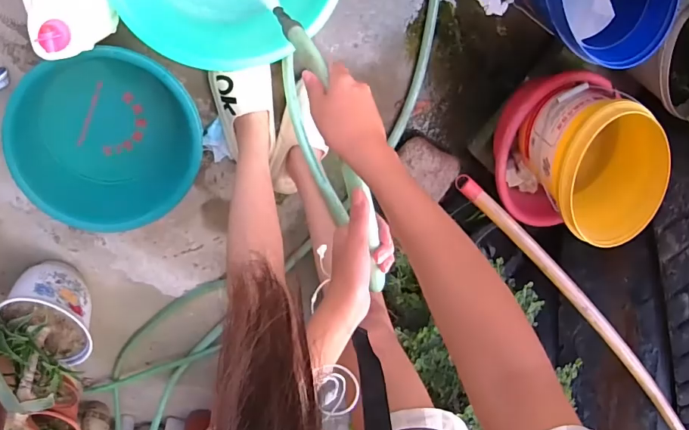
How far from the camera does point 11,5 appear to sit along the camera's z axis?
24.91 inches

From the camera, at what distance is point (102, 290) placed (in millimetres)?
984

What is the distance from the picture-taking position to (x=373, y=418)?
0.481 meters

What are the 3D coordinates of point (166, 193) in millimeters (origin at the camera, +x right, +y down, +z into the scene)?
(-320, -39, 796)

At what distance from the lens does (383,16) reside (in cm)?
87.7

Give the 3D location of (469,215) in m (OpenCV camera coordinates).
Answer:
(0.297, 0.003, 1.070)

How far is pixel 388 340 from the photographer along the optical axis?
0.639 metres

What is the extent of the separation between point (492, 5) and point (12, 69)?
4.324ft

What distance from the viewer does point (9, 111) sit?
0.619 m

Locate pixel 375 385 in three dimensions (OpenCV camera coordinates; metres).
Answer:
(0.045, 0.197, 0.522)

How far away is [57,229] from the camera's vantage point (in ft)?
2.945

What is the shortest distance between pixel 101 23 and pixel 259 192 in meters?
0.372

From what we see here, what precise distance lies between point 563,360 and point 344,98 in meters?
0.877

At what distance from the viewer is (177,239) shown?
101.3 cm

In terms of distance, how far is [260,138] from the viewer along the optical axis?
2.656 feet
